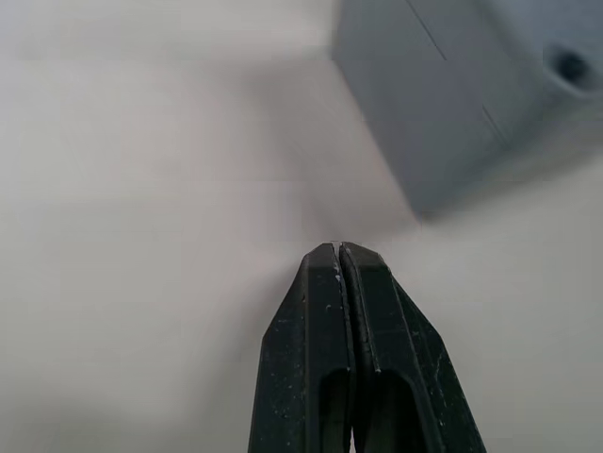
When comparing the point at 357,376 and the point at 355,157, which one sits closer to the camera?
the point at 357,376

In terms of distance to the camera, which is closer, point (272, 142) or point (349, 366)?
point (349, 366)

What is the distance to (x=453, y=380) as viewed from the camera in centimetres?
5.7

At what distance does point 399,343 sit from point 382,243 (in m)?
0.05

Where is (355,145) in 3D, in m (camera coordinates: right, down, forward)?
(0.017, -0.025, 0.118)

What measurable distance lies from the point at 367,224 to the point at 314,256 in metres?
0.03

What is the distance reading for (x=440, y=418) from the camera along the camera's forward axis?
5.2 cm

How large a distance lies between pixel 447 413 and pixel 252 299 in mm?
54

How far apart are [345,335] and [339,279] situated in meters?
0.01

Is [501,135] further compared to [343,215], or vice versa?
[343,215]

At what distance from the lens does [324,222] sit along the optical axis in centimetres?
10.7

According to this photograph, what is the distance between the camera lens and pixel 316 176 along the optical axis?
11.2cm

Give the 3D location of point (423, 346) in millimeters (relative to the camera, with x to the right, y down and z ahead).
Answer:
(20, 20, 61)

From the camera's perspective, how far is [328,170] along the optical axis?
0.373 ft

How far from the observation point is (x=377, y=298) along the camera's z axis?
6.8 centimetres

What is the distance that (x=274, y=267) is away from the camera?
0.10m

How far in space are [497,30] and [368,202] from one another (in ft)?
0.18

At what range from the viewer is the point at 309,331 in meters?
0.06

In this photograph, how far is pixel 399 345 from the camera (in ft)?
0.20

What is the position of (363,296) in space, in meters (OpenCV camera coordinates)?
(0.011, 0.013, 0.068)

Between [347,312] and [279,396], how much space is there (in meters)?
0.02
